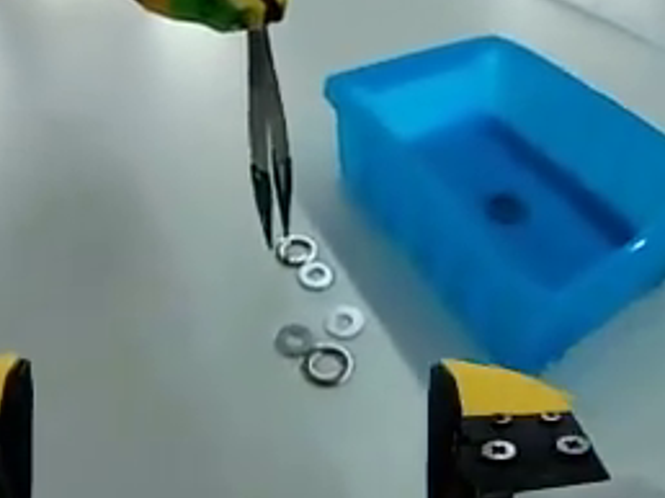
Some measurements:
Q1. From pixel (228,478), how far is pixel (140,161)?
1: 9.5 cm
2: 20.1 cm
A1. 2

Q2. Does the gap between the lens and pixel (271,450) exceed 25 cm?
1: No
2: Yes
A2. 1

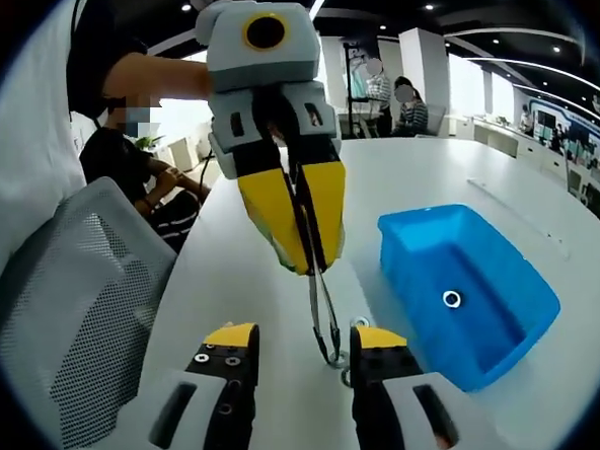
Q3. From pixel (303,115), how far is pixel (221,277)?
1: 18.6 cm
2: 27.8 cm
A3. 1

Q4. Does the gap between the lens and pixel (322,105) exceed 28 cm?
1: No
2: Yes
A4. 1

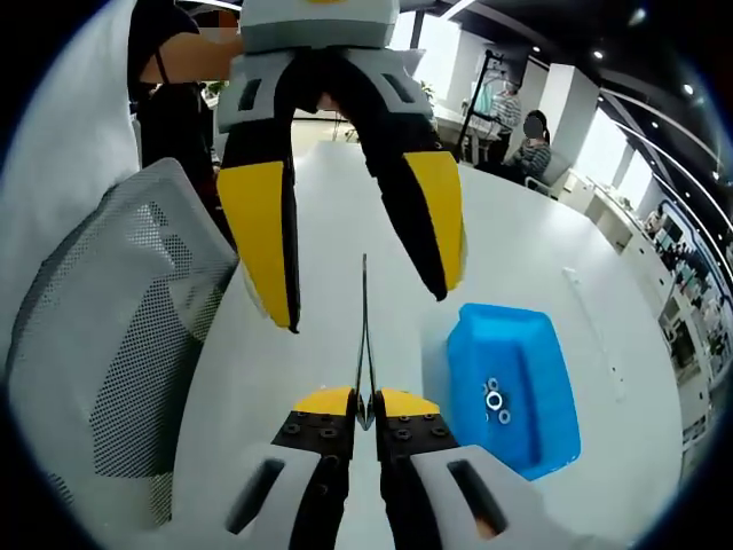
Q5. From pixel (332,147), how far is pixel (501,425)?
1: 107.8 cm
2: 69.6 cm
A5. 2

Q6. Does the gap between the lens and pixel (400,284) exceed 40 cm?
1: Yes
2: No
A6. 2

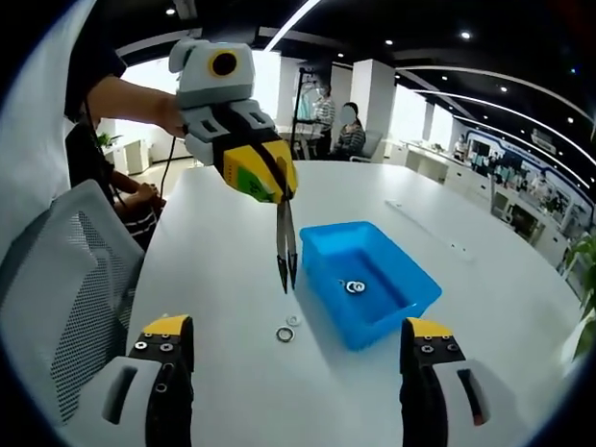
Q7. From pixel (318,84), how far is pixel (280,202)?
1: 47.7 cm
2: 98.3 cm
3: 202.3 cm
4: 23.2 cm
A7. 3

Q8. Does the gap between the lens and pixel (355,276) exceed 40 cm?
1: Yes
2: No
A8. 2

